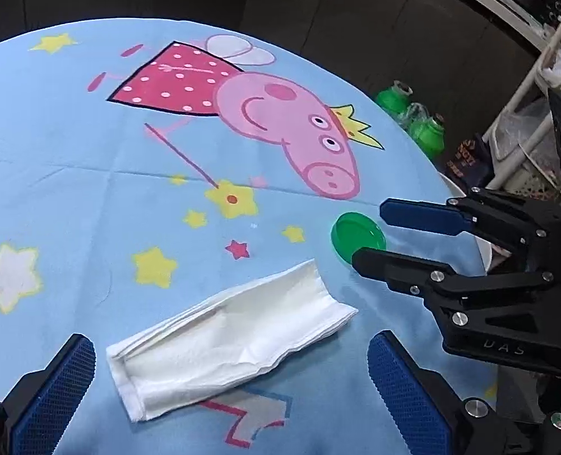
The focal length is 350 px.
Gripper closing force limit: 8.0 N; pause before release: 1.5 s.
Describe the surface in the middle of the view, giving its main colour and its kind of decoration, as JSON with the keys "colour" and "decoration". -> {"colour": "light blue", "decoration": "cartoon pig and stars"}
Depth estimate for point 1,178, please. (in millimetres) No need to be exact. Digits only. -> 159
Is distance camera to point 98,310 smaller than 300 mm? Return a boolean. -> true
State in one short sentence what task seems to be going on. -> The robot seems to be folding or handling a white paper napkin on a table.
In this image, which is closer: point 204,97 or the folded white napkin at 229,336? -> folded white napkin at 229,336
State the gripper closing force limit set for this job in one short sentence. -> The gripper closing force limit is 8.0 N.
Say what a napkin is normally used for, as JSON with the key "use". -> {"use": "wiping the mouth and hands"}
